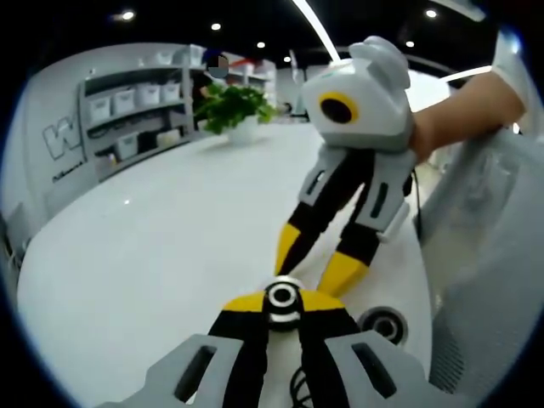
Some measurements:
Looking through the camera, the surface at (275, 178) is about 37.3 centimeters away.
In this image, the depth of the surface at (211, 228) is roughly 23.6 centimeters.
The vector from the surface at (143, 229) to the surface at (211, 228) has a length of 13.3 centimeters.
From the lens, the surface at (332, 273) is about 11.3 centimeters away.
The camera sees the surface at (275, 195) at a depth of 30.7 centimeters.
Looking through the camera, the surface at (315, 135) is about 91.0 centimeters away.
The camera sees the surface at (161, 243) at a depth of 20.9 centimeters.
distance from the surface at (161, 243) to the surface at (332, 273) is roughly 21.9 centimeters
